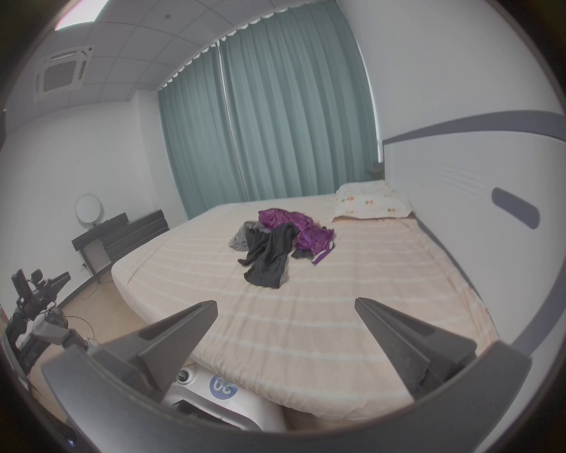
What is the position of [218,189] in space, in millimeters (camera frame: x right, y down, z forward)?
(-992, -579, 2236)

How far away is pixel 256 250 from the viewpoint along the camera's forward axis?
0.632 meters

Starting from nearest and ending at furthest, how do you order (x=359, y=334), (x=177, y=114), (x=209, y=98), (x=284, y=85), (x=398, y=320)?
(x=398, y=320), (x=359, y=334), (x=284, y=85), (x=209, y=98), (x=177, y=114)

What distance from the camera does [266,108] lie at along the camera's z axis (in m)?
1.507

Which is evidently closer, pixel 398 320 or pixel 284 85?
pixel 398 320

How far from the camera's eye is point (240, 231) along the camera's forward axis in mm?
735

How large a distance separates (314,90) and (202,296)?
1.972 meters

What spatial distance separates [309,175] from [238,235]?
1.272 meters

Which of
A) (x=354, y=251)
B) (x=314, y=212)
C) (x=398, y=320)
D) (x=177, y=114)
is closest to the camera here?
(x=398, y=320)

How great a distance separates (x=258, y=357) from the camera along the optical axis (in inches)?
10.59

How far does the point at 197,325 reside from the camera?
0.225ft

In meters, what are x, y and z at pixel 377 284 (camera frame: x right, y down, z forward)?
(0.275, 0.166, 0.385)

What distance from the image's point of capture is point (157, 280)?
0.582 m

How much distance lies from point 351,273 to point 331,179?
141.7 cm

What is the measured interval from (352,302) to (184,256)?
849 mm

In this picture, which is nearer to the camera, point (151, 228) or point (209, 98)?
point (209, 98)

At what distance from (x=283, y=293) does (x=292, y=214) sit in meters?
0.411

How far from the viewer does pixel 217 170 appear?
210.0 centimetres

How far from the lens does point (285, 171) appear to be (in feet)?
5.826

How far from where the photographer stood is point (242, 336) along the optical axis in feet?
1.053

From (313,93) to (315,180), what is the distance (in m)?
0.979

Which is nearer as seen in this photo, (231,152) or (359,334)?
(359,334)

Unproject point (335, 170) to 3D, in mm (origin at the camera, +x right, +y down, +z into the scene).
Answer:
(596, -627, 1607)
